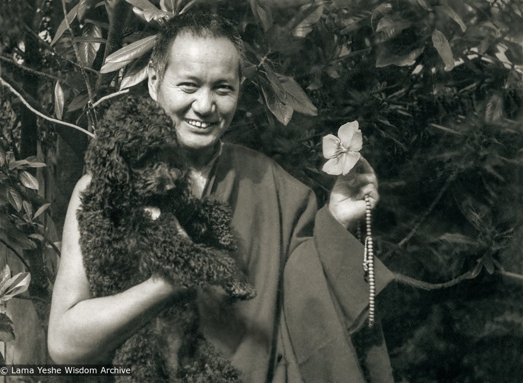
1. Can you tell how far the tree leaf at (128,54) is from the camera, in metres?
1.526
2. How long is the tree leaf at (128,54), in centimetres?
12.0
